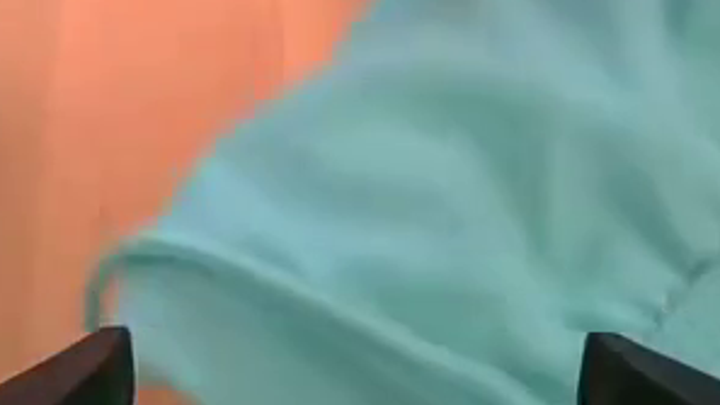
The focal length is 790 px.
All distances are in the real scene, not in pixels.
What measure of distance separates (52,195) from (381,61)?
0.441 ft

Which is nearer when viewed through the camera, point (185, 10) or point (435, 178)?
point (435, 178)

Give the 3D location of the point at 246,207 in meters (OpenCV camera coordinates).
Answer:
(-0.031, 0.001, 0.209)

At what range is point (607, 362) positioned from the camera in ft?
0.33

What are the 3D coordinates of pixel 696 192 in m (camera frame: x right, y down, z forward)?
(0.081, -0.002, 0.203)

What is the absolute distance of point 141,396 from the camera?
0.24 meters

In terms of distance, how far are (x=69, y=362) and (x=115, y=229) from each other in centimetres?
18.7

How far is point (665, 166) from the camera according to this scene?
0.666ft

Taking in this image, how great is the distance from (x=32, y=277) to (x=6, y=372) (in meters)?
0.03

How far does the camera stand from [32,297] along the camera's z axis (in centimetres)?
26.4

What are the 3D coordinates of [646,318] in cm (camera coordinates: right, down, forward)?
(6.8, 2.8, 19.7)

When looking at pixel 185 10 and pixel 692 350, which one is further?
pixel 185 10

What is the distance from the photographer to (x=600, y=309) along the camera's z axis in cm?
19.8

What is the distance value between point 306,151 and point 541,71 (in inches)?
2.57

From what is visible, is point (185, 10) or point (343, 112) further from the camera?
point (185, 10)

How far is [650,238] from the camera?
20.2 cm

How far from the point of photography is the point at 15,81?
0.974 feet

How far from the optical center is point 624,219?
0.667ft

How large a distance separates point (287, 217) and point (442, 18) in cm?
7.7

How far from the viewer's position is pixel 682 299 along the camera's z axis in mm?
198

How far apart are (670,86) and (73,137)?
199mm
